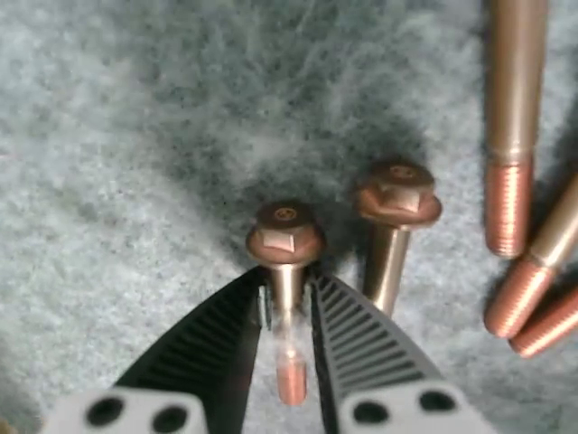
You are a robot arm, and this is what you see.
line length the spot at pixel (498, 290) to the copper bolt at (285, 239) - 2.6 in.
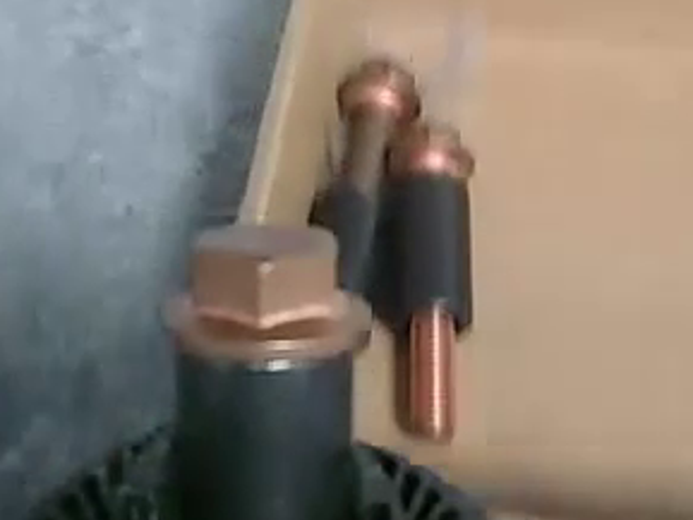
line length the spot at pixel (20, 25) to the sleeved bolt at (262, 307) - 9.2 in.
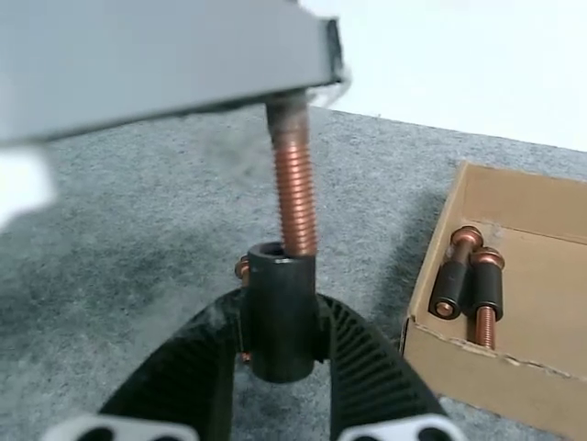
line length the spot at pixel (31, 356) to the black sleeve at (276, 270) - 8.1 in.
